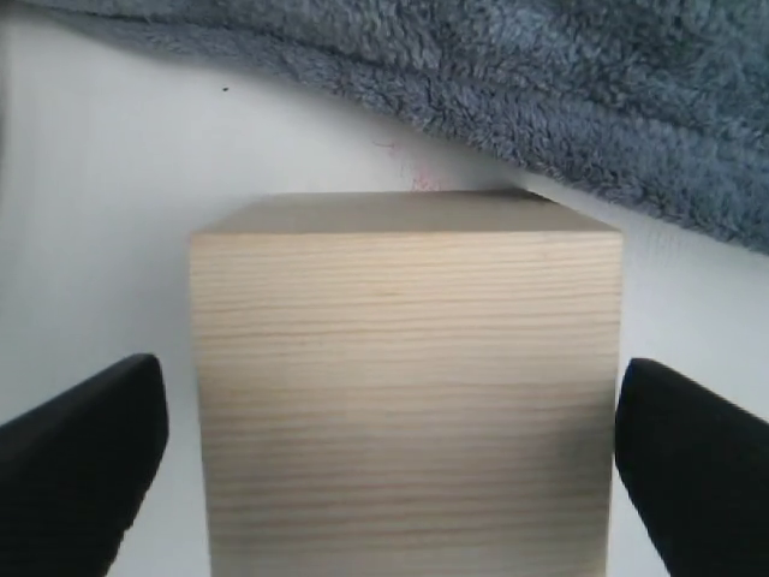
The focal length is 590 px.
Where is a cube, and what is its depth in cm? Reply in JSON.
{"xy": [406, 386], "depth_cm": 10.9}
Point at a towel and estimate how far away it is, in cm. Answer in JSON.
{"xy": [542, 85], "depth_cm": 13.4}
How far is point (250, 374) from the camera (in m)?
0.11
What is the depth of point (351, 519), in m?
0.11
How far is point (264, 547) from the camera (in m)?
0.12
